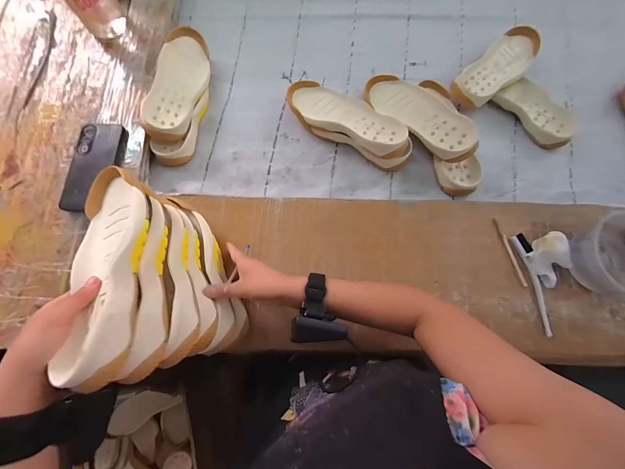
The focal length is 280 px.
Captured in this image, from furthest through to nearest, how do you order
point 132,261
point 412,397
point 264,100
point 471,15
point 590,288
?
point 471,15 > point 264,100 > point 590,288 > point 132,261 > point 412,397

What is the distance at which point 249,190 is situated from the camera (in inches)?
21.71

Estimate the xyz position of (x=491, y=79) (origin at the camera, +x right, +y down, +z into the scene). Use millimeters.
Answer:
(379, -328, 590)

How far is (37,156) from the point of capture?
51.2 cm

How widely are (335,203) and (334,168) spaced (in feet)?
0.304

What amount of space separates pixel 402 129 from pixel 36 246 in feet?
2.208

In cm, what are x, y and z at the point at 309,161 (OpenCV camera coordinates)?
(-0.7, -14.9, 56.8)

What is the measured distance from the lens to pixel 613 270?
1.573 ft

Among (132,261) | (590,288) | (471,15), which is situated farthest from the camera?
(471,15)

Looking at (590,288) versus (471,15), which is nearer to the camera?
(590,288)

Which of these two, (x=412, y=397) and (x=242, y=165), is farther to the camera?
(x=242, y=165)

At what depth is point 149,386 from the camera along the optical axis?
0.586m

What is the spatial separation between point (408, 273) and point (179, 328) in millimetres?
361

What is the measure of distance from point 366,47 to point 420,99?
209 mm

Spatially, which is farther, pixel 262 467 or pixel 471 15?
pixel 471 15

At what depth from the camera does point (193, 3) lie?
2.170 ft

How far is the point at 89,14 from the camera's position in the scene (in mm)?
525

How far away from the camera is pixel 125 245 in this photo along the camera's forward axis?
0.292m

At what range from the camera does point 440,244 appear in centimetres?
49.4

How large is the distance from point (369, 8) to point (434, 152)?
16.29 inches

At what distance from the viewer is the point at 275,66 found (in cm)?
62.9

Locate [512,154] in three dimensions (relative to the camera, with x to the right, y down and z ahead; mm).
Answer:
(418, -169, 586)

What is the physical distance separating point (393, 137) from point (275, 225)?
0.276 meters
